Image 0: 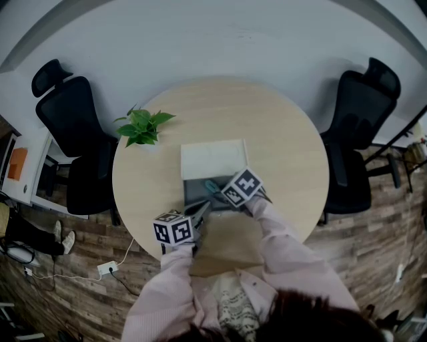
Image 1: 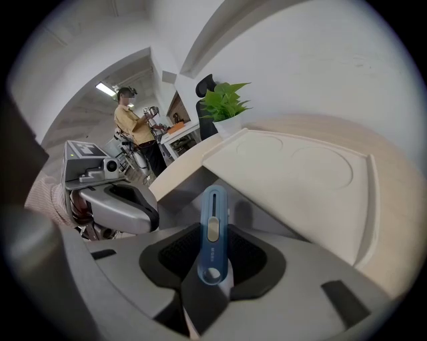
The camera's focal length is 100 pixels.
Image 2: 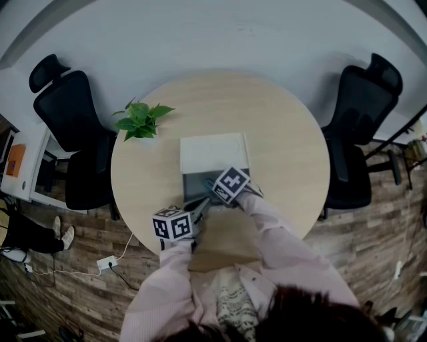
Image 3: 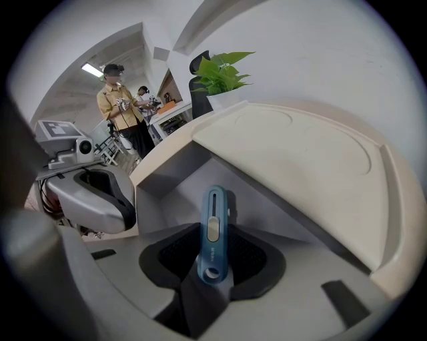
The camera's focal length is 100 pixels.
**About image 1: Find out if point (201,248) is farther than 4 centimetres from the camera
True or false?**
True

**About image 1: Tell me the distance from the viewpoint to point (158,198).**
19.1 centimetres

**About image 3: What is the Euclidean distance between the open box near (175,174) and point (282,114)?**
20.3 centimetres

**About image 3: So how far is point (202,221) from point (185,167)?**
10.7 centimetres

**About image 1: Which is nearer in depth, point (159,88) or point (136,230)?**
Point (136,230)

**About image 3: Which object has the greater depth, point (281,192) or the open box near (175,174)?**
The open box near (175,174)

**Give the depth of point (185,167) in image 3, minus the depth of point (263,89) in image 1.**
-34.3 centimetres

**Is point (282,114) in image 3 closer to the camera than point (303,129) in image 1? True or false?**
True

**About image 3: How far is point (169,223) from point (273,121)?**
21.9 centimetres

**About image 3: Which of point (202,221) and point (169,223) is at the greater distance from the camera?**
Point (169,223)

